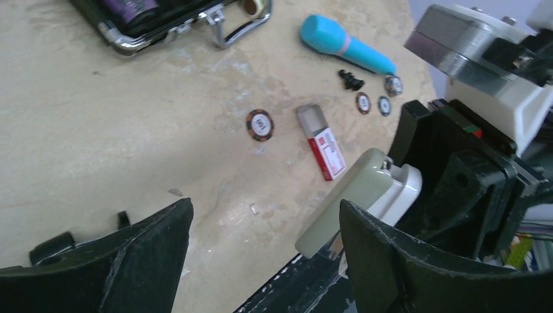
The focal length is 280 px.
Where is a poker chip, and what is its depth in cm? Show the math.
Position in the image: (259, 124)
Opposite edges: (259, 109), (259, 141)
Size in pixels = 141 − 109 = 32 px
Actual size ≈ 4.0 cm
Depth = focal length × actual size ÷ size in pixels = 280 × 4.0 ÷ 32 = 35.0 cm
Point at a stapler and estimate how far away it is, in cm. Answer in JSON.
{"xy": [362, 195], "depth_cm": 17.2}
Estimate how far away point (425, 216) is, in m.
0.163
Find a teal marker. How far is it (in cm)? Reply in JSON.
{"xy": [345, 44], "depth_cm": 41.4}
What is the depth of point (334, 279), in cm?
38.3
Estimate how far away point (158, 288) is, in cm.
10.5
